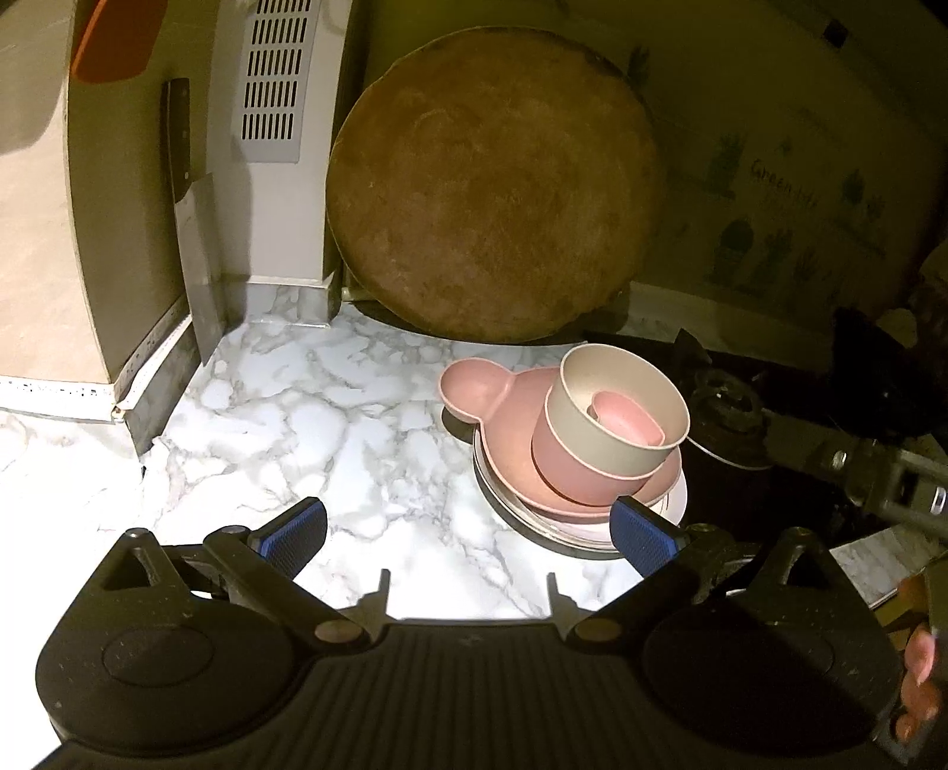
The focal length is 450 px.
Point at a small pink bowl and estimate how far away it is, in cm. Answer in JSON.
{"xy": [587, 485], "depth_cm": 31.8}
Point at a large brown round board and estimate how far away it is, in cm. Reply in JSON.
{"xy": [495, 183], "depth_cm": 42.2}
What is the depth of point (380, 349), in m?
0.509
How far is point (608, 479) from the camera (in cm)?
30.6
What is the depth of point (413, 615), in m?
0.273
